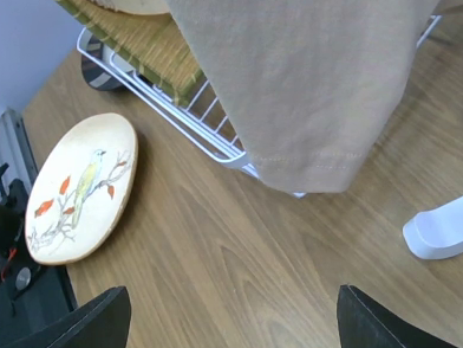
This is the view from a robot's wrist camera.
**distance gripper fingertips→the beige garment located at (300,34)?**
0.112 metres

